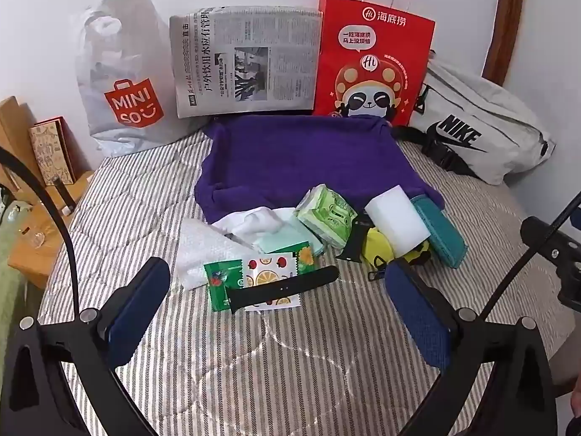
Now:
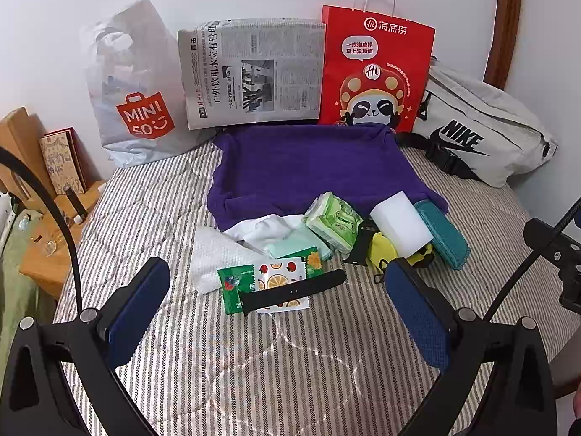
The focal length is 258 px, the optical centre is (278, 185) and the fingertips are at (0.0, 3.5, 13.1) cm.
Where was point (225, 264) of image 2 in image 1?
[213, 258]
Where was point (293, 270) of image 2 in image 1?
[283, 266]
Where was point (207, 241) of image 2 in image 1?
[193, 234]
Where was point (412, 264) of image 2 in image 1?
[409, 262]
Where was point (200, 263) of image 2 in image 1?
[187, 258]
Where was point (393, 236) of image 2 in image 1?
[388, 232]
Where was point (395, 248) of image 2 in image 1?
[391, 244]
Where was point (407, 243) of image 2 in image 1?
[403, 239]
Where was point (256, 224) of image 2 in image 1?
[246, 216]
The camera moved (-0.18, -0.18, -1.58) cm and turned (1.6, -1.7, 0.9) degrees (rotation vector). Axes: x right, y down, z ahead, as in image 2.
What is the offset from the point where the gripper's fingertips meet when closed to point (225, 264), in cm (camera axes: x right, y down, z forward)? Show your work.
In image 1: (213, 258)
Lens distortion: small
With the camera's turn undone = (213, 258) rotated by (-1.6, 1.7, -0.9) degrees = (222, 266)
Disparity in x = 222 - 225 = -3 px, too small to triangulate
Depth: about 29.1 cm
Right of the camera: about -6.2 cm
Down from the camera: about 9.3 cm
Offset = (right, down, depth) - fingertips = (-6.2, 9.3, 29.1) - (0.0, 3.5, 13.1) = (-6.2, 5.8, 16.0) cm
Between the fingers? no
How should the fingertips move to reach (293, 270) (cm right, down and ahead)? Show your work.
In image 1: (283, 266)
Lens distortion: small
With the camera's turn undone = (283, 266) rotated by (-1.6, 1.7, -0.9) degrees = (292, 274)
Disparity in y = 274 - 270 = 4 px, too small to triangulate
Depth: about 29.2 cm
Right of the camera: about 1.7 cm
Down from the camera: about 10.0 cm
Offset = (right, down, depth) - fingertips = (1.7, 10.0, 29.2) - (0.0, 3.5, 13.1) = (1.7, 6.5, 16.1) cm
Between the fingers? no
